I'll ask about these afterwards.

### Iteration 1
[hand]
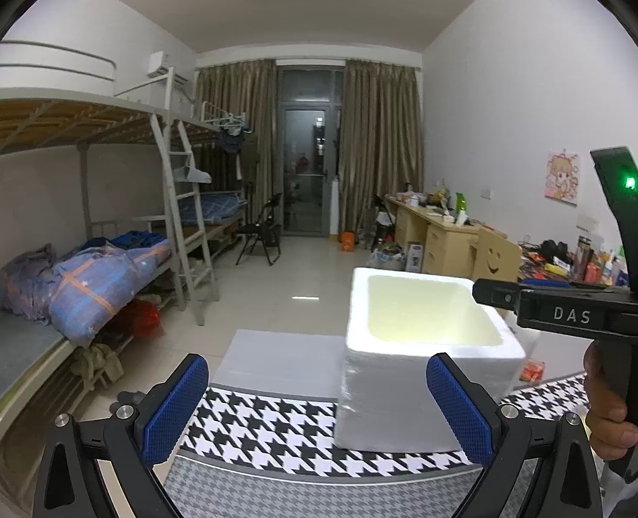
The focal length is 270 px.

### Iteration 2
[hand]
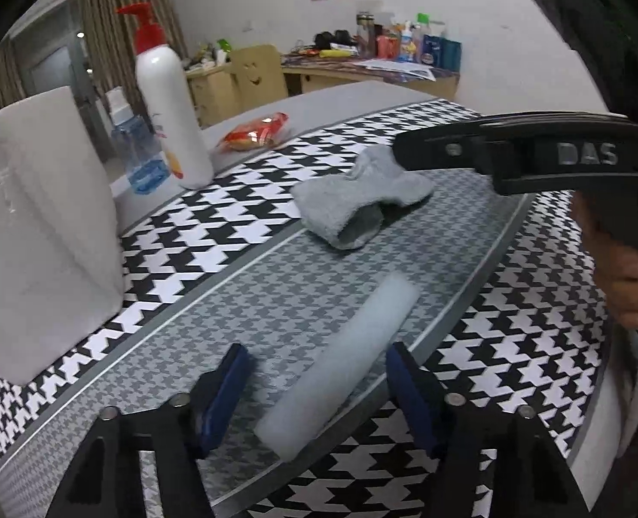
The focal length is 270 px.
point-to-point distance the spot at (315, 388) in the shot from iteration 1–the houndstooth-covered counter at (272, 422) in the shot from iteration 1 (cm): 8.7
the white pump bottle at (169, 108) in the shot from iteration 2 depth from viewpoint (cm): 16.3
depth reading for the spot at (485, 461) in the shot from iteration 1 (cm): 5.0
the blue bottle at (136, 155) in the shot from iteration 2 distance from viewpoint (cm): 21.4
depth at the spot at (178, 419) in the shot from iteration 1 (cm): 7.2
